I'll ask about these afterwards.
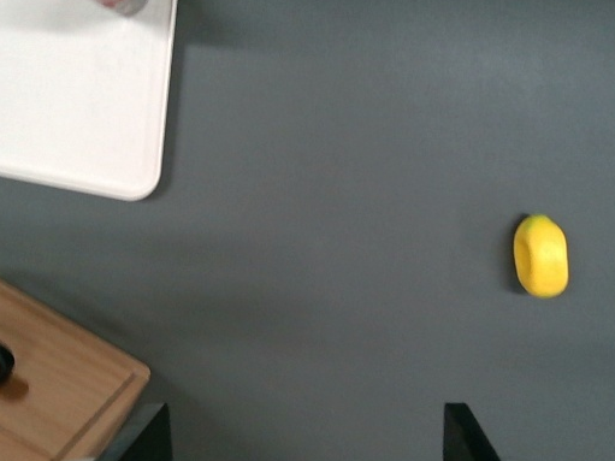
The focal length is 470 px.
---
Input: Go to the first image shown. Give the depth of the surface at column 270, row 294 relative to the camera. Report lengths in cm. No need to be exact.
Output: 51 centimeters.
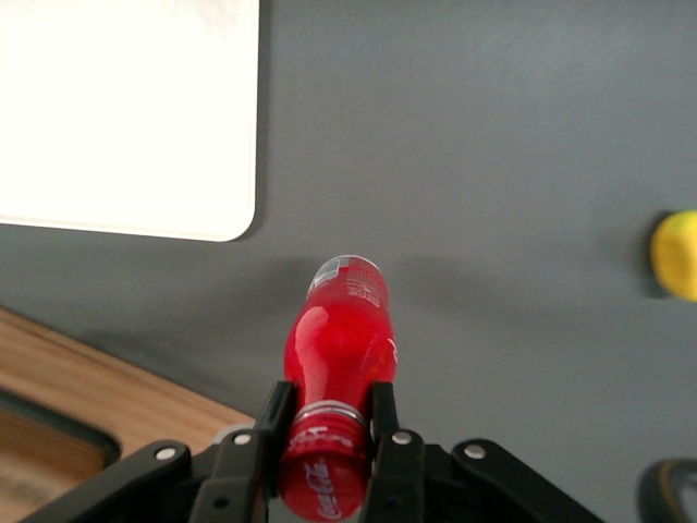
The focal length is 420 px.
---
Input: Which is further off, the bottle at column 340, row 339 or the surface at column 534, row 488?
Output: The bottle at column 340, row 339.
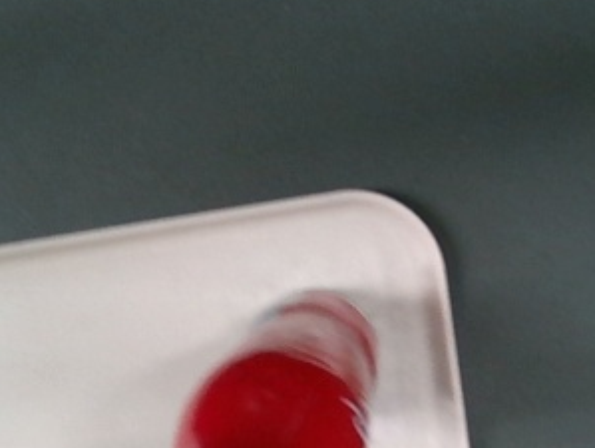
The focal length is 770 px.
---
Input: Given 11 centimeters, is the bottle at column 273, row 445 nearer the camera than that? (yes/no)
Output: No.
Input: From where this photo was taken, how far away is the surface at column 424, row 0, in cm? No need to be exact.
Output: 29 centimeters.
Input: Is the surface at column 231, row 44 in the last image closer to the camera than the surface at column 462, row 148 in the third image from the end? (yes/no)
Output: Yes.
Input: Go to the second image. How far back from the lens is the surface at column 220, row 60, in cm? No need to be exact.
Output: 35 centimeters.
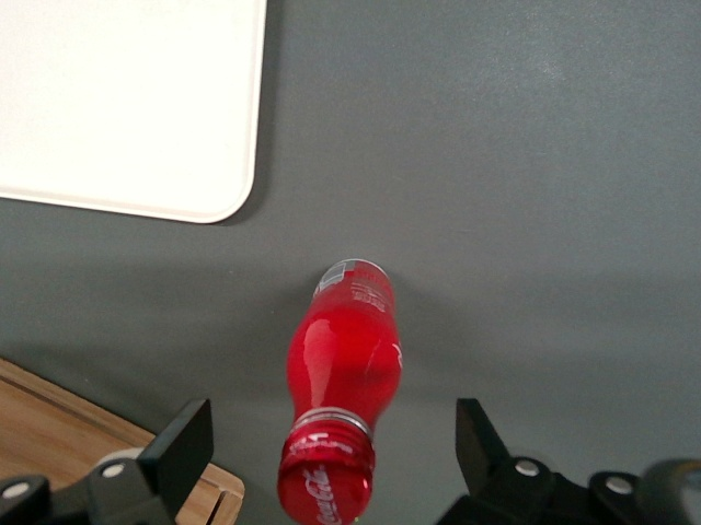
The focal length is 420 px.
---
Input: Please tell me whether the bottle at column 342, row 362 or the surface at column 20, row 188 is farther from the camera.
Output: The surface at column 20, row 188.
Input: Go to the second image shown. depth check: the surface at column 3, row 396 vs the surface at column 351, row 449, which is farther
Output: The surface at column 3, row 396.
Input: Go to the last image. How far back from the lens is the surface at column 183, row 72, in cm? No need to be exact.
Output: 26 centimeters.
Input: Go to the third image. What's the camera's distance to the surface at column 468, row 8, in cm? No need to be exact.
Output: 29 centimeters.
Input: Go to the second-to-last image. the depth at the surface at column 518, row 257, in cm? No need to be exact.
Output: 30 centimeters.
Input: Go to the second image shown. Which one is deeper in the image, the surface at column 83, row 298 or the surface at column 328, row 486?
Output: The surface at column 83, row 298.
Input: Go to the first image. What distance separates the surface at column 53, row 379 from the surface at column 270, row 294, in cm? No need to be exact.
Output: 23 centimeters.
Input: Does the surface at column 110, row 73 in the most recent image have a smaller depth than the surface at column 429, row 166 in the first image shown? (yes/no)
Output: Yes.
